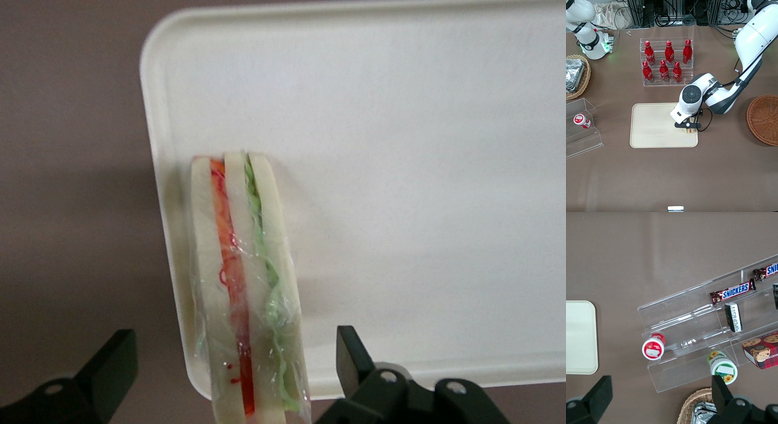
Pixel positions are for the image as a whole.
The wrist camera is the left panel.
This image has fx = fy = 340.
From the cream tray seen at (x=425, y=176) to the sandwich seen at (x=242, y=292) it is 14 cm.
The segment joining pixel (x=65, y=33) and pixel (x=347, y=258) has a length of 22 cm.
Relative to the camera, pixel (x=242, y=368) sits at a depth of 16 cm.
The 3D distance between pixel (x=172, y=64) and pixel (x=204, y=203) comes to 9 cm.
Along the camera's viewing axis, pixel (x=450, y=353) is 26 cm out.
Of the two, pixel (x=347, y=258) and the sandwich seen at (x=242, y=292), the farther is pixel (x=347, y=258).
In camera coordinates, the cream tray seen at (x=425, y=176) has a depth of 22 cm.
